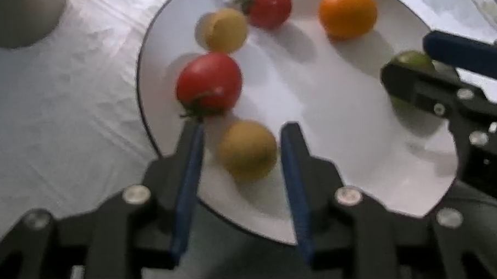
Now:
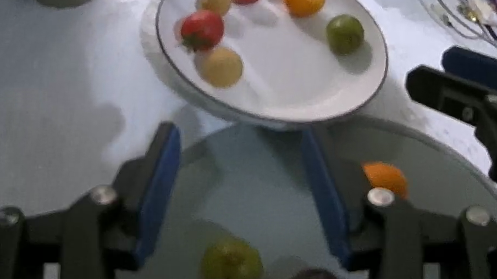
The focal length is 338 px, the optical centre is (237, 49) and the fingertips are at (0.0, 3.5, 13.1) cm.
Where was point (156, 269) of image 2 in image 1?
out of view
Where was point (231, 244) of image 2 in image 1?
out of view
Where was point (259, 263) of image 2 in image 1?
out of view
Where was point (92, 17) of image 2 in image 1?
[51, 59]
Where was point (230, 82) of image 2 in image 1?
[259, 175]
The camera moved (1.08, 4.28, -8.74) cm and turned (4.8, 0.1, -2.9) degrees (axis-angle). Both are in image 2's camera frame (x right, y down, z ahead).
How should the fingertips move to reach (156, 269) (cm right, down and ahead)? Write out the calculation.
Same point in image 1: out of view, so can't triangulate
Depth by eye ≈ 13.8 cm
Right of the camera ≈ -4.0 cm
Down from the camera ≈ 11.0 cm
From the fingertips = (right, down, depth) − fingertips = (-4.0, 11.0, 13.8) − (0.0, 3.5, 13.1) = (-4.0, 7.5, 0.7) cm
Would closing now pinch that exact spot? no
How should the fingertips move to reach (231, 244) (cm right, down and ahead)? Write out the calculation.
Same point in image 1: out of view, so can't triangulate
Depth by eye ≈ 13.5 cm
Right of the camera ≈ -0.3 cm
Down from the camera ≈ 8.9 cm
From the fingertips = (right, down, depth) − fingertips = (-0.3, 8.9, 13.5) − (0.0, 3.5, 13.1) = (-0.3, 5.4, 0.4) cm
Would closing now pinch that exact spot? no
